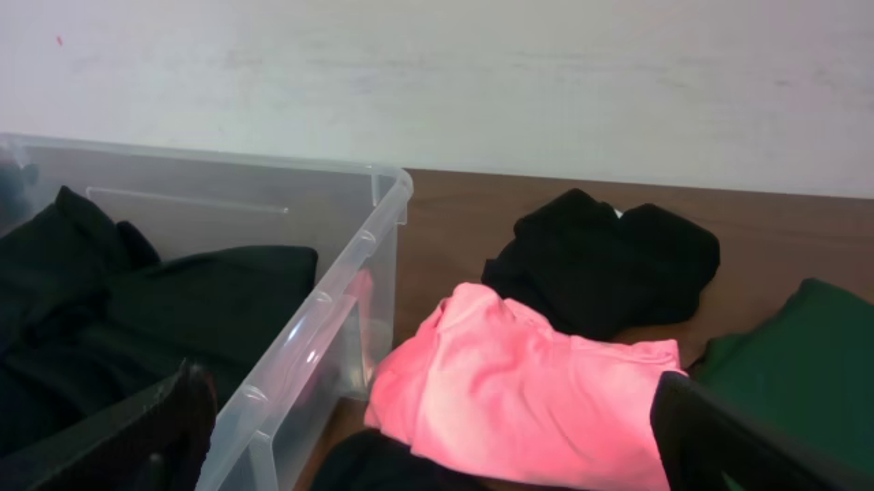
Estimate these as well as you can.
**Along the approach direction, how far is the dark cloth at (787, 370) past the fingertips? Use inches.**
4.6 inches

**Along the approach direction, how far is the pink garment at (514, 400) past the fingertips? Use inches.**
4.2 inches

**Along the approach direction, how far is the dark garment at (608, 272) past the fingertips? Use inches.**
9.2 inches

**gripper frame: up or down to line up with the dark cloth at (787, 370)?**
down

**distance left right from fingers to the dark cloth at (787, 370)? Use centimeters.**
19.2 centimeters right

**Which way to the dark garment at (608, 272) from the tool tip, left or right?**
right

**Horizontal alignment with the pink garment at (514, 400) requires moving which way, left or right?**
right

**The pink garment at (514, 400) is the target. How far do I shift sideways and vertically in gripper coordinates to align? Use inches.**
1.7 inches right, 4.0 inches down

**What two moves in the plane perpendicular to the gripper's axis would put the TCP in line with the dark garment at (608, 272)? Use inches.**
5.3 inches right, 3.6 inches down

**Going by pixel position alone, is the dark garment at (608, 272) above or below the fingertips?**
above

